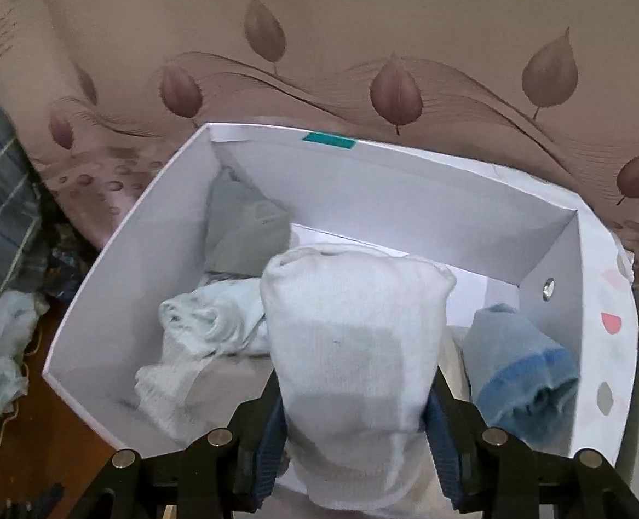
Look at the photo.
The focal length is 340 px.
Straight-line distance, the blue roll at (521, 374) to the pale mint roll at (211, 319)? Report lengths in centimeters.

18 cm.

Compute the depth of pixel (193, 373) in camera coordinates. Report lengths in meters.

0.21 m.

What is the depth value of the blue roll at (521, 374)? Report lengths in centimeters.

13 cm.

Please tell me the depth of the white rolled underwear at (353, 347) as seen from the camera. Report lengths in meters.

0.10 m.

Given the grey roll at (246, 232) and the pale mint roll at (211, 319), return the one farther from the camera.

The grey roll.

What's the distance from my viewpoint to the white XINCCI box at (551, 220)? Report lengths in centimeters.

19 cm.

